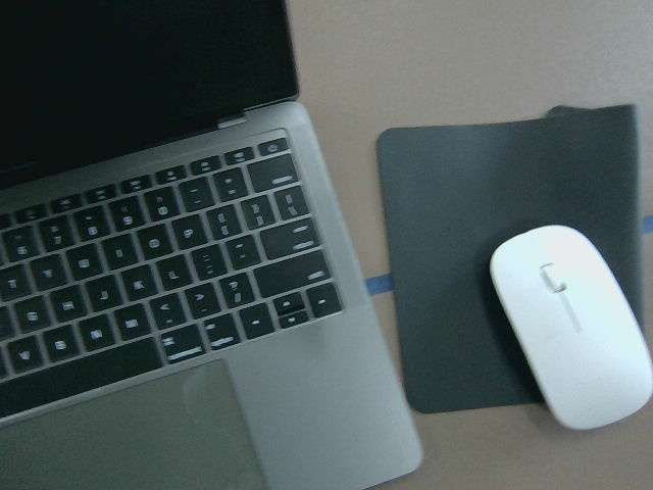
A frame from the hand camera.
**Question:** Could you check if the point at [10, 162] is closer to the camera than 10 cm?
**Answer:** No

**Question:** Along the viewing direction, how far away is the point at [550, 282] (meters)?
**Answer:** Approx. 0.260 m

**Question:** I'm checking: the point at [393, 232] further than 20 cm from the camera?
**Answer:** Yes

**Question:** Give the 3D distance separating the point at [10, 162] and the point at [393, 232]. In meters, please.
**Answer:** Approx. 0.210 m

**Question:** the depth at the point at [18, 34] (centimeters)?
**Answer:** Approx. 17.8 cm

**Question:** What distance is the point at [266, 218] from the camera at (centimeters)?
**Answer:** Approx. 26.2 cm

